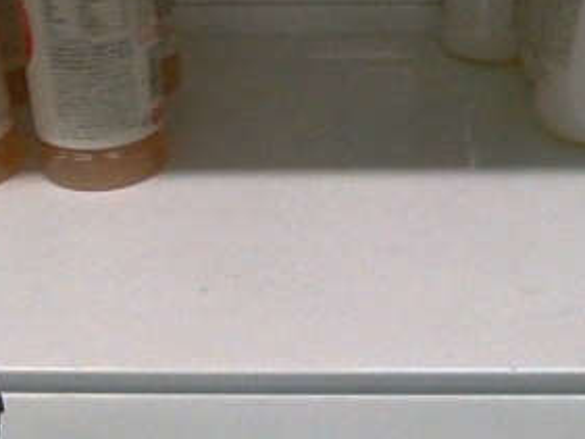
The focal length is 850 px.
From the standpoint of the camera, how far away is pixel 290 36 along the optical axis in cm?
58.2

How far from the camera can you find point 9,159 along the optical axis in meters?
0.406

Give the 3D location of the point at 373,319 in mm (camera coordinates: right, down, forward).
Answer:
(31, 38, 322)

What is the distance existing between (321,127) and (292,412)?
204 millimetres

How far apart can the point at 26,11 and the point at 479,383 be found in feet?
0.797

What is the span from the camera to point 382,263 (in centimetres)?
35.4

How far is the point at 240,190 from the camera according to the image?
15.88 inches

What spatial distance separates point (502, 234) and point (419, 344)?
88 millimetres

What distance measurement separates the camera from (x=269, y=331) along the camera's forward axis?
12.42 inches

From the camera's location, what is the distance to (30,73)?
0.377 m

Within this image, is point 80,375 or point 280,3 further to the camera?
point 280,3

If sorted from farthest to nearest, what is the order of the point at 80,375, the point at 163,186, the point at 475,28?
the point at 475,28 → the point at 163,186 → the point at 80,375

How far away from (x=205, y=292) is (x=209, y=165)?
0.347 feet

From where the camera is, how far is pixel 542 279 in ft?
1.134

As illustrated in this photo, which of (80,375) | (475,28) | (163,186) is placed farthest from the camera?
(475,28)

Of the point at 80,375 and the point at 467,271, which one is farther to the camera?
the point at 467,271

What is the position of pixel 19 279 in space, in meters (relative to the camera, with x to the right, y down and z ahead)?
(-0.113, 0.025, 0.343)

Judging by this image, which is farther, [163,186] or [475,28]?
[475,28]

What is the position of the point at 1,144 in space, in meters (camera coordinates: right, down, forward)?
(-0.141, -0.036, 0.399)

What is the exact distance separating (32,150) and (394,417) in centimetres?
24.2

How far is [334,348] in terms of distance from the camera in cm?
30.8

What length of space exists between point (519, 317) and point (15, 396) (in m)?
0.189

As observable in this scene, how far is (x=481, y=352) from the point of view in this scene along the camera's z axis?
1.008ft
